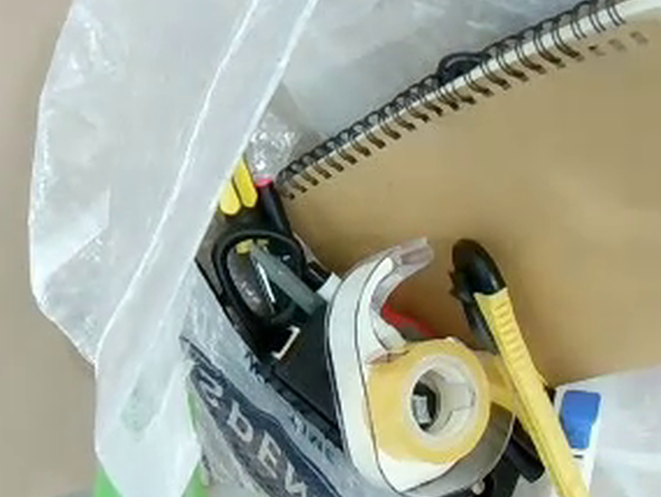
[request] Report the depth value at pixel (629, 22).
[reply] 203 mm
[request] dist pixel (629, 22) to pixel (541, 126)?
[reply] 56 mm
[request] Find the distance between pixel (541, 38) and the camera.
[reply] 227 mm
[request] Which is farther out, pixel (478, 89) or pixel (249, 407)?
[reply] Pixel (249, 407)
[request] Determine whether pixel (277, 377) is located at a distance greater than 700 mm from the camera. Write 1 for yes and 0 for no.
[reply] 0
[request] What's the depth of pixel (541, 126) in this frame?
[reply] 253 mm
